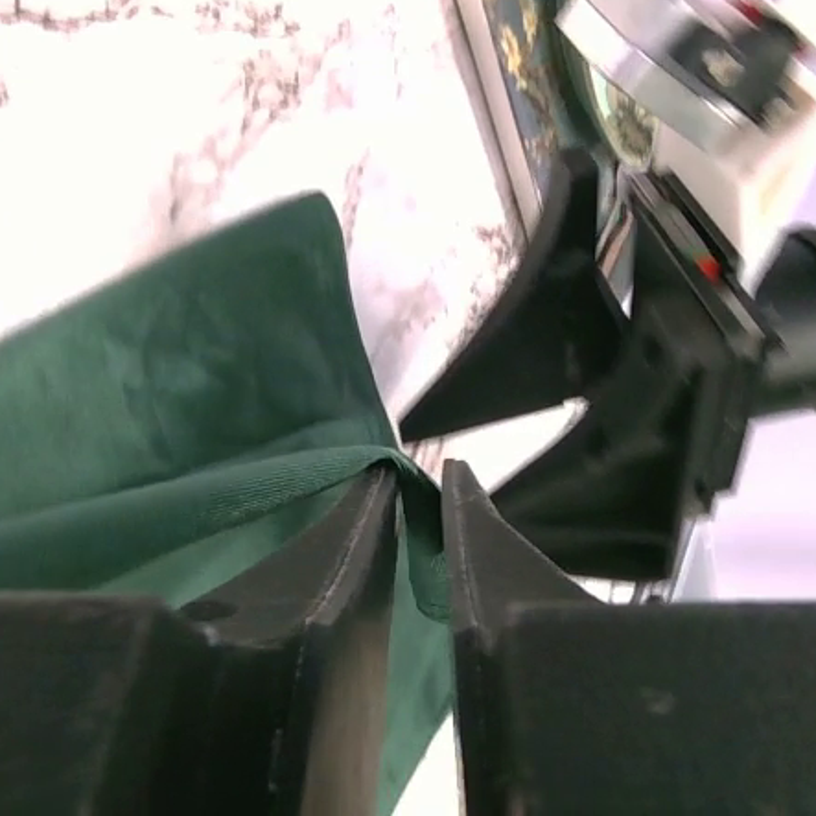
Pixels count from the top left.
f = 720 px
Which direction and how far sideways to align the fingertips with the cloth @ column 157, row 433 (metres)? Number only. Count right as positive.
-0.074
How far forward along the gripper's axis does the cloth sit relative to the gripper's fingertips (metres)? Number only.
0.035
